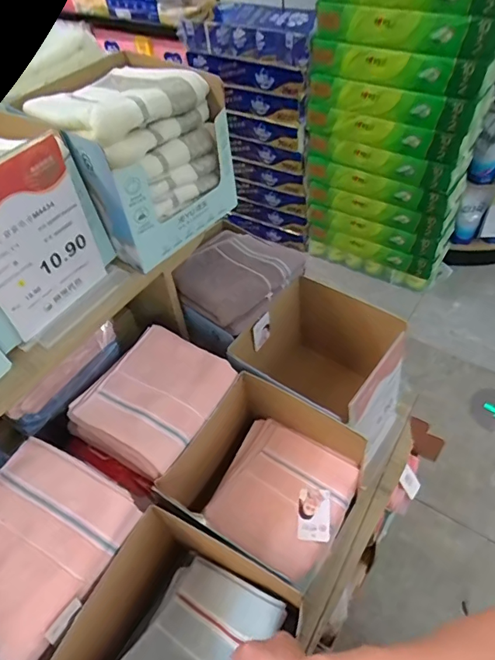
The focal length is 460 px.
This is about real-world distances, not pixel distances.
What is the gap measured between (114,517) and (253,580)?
0.646 feet

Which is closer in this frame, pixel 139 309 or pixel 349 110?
pixel 139 309

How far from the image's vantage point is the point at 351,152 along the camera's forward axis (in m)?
1.686

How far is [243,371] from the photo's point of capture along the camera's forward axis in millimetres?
676

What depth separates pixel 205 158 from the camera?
0.628 meters

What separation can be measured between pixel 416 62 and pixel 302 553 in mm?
1355

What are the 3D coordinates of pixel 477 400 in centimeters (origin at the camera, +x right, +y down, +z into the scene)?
(84.7, 26.1, 169.8)

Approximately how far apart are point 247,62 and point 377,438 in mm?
1480

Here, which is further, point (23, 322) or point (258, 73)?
point (258, 73)

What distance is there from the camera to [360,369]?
2.894 ft

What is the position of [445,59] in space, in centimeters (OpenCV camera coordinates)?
(55.6, -76.1, 129.9)

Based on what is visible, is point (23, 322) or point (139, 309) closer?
point (23, 322)

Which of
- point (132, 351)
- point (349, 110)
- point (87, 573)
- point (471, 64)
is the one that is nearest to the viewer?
point (87, 573)

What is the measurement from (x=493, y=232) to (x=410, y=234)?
44.6cm

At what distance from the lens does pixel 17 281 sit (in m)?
0.519

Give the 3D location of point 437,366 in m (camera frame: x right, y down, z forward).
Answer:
(0.747, 0.143, 1.816)

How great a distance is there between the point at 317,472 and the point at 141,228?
418 mm

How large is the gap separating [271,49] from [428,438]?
1.338m

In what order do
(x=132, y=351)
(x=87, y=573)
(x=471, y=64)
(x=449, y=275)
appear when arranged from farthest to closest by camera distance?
(x=449, y=275) → (x=471, y=64) → (x=132, y=351) → (x=87, y=573)

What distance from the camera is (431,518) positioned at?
145.5 centimetres

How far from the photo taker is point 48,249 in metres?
0.537

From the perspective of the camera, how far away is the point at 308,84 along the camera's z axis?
5.233 ft

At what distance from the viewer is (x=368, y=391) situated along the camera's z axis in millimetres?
611
